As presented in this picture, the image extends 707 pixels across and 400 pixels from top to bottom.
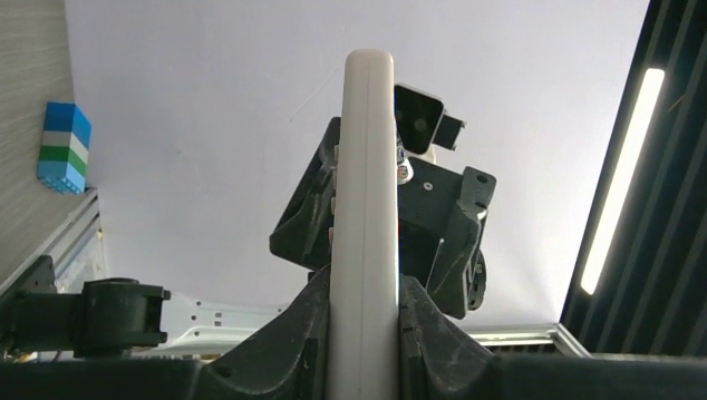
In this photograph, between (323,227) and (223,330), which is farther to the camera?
(223,330)

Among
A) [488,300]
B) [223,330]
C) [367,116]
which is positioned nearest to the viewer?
[367,116]

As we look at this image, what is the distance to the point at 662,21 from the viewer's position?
8.733 feet

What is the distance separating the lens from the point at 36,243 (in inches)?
23.01

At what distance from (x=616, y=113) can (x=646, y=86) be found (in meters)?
2.23

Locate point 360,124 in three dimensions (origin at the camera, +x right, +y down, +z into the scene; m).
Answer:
(0.002, -0.022, 0.140)

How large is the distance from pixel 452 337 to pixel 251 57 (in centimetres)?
72.3

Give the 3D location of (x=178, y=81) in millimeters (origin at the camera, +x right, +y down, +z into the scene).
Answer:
(-262, -178, 741)

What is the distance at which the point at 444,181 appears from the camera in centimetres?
32.0

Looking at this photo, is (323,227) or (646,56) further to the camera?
(646,56)

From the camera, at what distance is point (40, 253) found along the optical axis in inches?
23.35

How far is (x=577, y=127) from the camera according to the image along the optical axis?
886mm

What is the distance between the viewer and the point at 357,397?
96 millimetres

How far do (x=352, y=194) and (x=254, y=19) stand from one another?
2.218 feet

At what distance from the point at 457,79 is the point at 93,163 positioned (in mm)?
602

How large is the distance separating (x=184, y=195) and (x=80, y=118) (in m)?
0.21

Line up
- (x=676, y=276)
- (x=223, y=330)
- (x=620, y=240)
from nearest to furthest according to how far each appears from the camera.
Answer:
(x=223, y=330), (x=676, y=276), (x=620, y=240)

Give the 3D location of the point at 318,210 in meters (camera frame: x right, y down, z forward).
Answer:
(-0.018, 0.005, 0.248)

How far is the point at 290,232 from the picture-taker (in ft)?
0.84

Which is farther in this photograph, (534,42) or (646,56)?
(646,56)

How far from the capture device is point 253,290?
2.916 feet

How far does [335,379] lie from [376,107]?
79 millimetres

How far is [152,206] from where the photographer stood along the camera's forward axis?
31.63 inches
